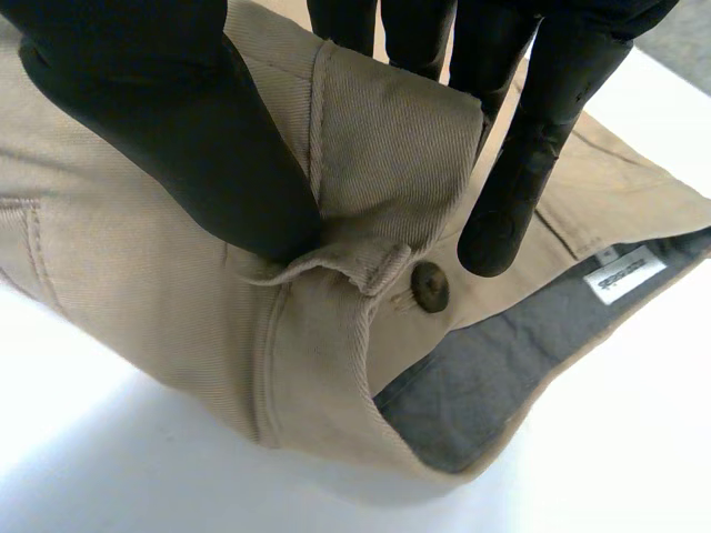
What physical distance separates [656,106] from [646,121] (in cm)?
6.3

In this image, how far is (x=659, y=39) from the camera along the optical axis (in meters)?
0.561

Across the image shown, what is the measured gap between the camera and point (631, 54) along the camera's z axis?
21.57 inches

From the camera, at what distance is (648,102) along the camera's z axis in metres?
0.441

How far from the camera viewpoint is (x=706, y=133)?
0.439 metres

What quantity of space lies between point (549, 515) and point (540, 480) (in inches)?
0.42

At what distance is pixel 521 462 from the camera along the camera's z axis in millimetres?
152

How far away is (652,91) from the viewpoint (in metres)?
0.470

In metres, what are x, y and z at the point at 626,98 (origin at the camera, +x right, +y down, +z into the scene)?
(0.270, -0.162, 0.426)

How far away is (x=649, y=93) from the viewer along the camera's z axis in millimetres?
464

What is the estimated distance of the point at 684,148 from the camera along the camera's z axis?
1.287ft

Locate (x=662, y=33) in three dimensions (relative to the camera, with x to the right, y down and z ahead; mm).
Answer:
(400, -295, 557)

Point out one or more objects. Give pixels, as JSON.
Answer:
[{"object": "white label", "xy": [624, 274]}, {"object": "waistband", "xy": [389, 146]}, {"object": "button", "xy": [430, 287]}]
